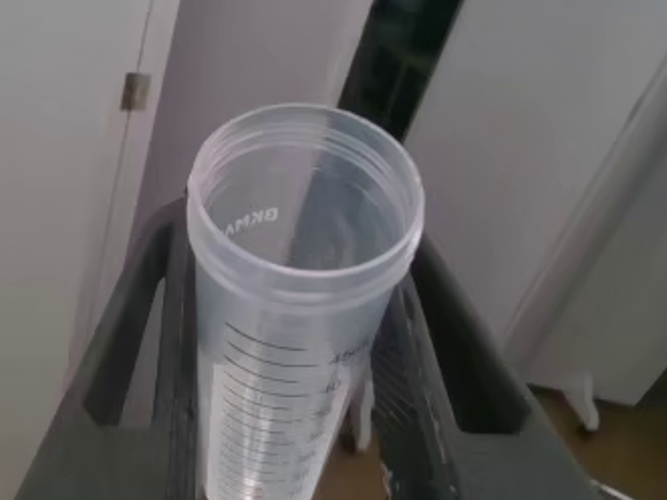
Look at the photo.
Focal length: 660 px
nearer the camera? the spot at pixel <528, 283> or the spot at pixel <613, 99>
It looks like the spot at pixel <613, 99> is nearer.

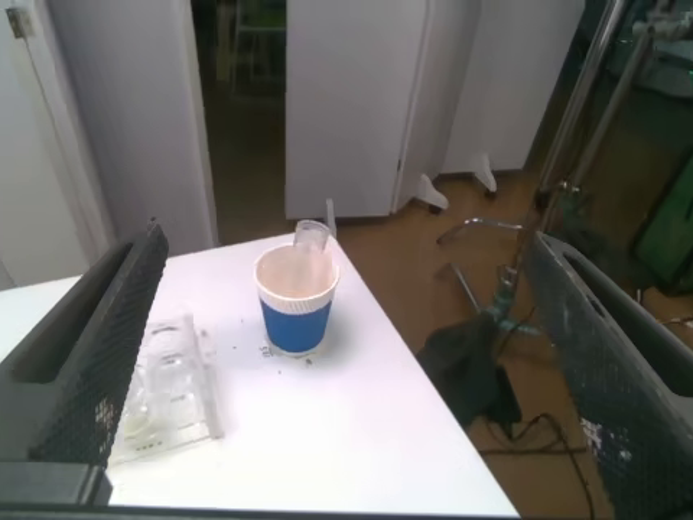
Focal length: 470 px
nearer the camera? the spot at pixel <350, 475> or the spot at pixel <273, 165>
It looks like the spot at pixel <350, 475> is nearer.

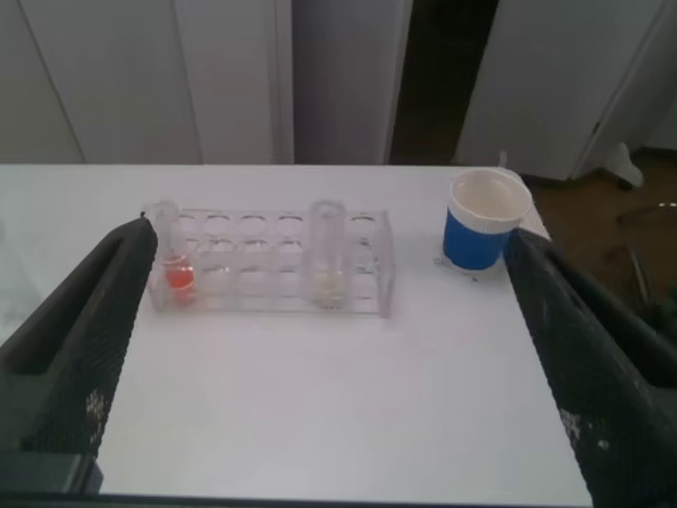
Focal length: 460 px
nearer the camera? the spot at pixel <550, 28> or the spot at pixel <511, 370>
It looks like the spot at pixel <511, 370> is nearer.

